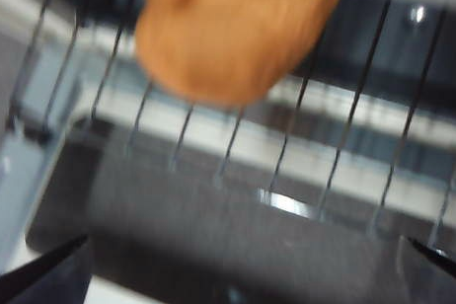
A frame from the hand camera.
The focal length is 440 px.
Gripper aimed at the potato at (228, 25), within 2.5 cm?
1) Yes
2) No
2) No
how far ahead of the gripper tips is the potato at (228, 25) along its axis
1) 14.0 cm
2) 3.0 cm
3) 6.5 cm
2) 3.0 cm
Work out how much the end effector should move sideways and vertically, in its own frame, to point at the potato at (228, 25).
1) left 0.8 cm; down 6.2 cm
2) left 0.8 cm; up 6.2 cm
2) left 0.8 cm; up 6.2 cm
